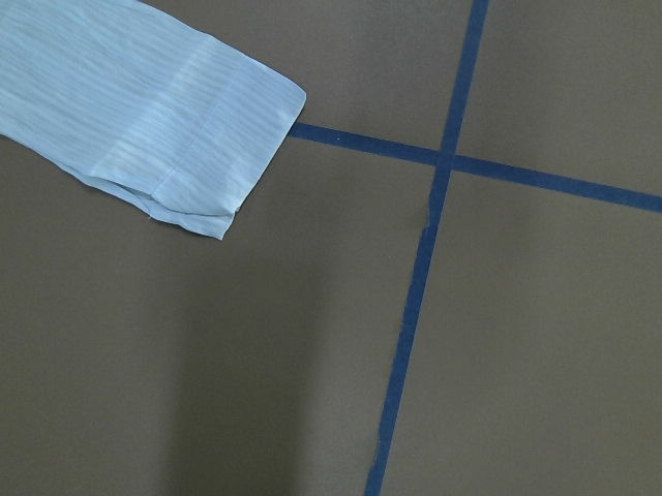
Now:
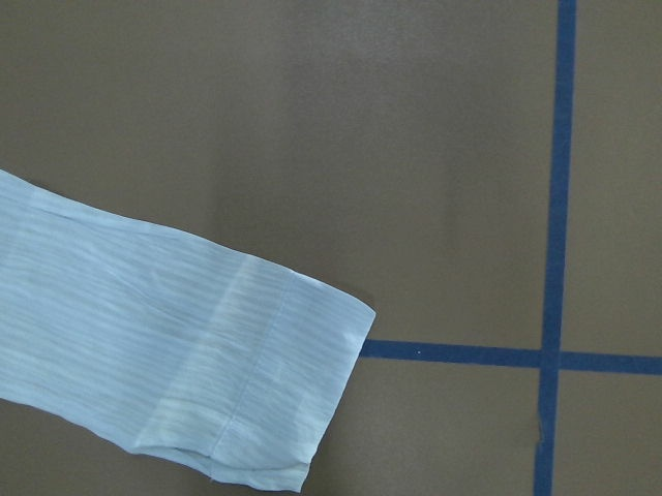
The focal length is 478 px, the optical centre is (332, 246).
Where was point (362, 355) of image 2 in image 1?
[292, 135]
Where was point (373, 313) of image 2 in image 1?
[305, 96]
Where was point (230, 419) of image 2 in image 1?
[173, 169]
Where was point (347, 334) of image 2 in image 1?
[280, 112]
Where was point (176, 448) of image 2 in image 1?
[125, 188]
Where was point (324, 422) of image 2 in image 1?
[250, 183]
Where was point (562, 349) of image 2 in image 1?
[457, 153]
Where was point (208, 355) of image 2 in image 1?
[163, 114]
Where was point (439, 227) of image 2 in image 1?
[371, 37]
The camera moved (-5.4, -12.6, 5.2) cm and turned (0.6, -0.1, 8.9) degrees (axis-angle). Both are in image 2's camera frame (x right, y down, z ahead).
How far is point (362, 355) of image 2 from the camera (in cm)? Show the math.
Same point in image 1: (292, 135)
Lens distortion: small
With the camera's turn undone = (292, 135) rotated by (-0.6, 0.1, -8.9) degrees = (277, 148)
Disparity in y = 148 - 355 = -207 px
Pixels from centre = 148 - 246 = -98 px
Depth = (focal length * move down - pixels from centre * move ahead) / disparity = (478 * (-12.6) - (-98) * 5.2) / (-207) = (-6022.8 - (-509.6)) / (-207) = -5513.2 / (-207) = 26.6 cm
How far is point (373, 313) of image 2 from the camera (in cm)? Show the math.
Same point in image 1: (305, 96)
Lens distortion: small
With the camera's turn undone = (305, 96) rotated by (-0.6, 0.1, -8.9) degrees = (283, 107)
Disparity in y = 107 - 313 = -206 px
Pixels from centre = 107 - 246 = -139 px
Depth = (focal length * move down - pixels from centre * move ahead) / disparity = (478 * (-12.6) - (-139) * 5.2) / (-206) = (-6022.8 - (-722.8)) / (-206) = -5300 / (-206) = 25.7 cm
